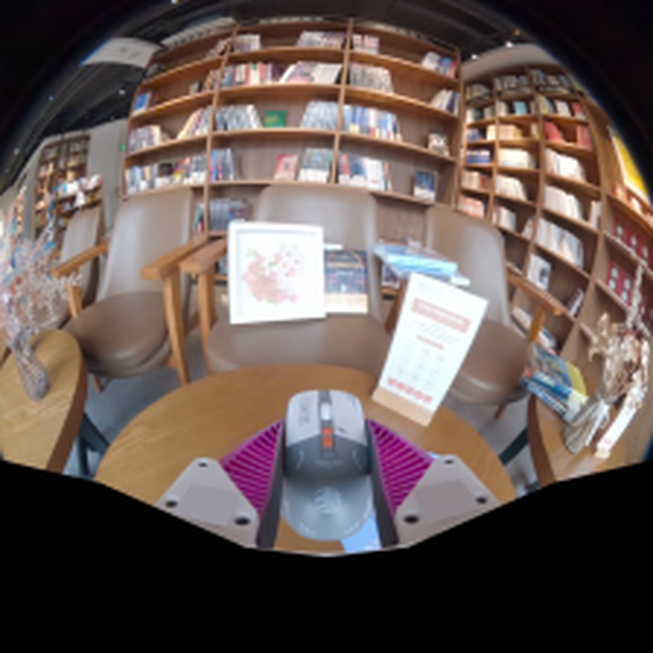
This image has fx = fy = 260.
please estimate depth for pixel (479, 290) Roughly 0.913 m from the viewpoint.
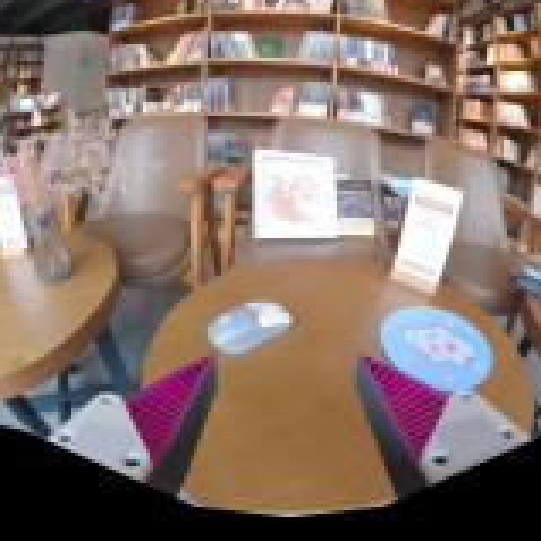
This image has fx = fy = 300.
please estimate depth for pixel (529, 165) Roughly 1.715 m from the viewpoint.
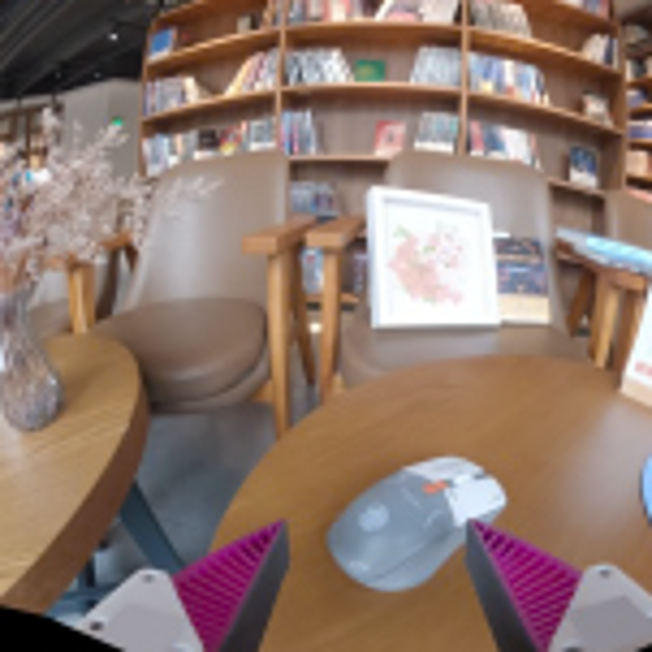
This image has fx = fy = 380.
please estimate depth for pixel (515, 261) Roughly 0.818 m from the viewpoint.
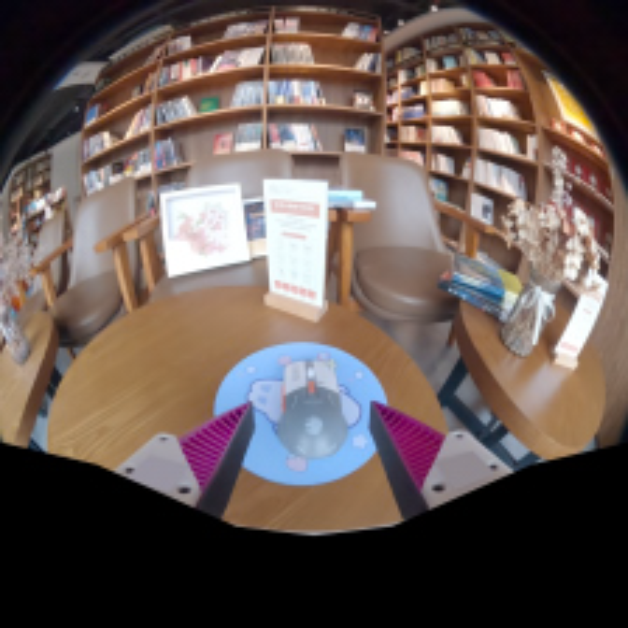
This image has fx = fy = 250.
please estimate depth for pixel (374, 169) Roughly 0.886 m from the viewpoint.
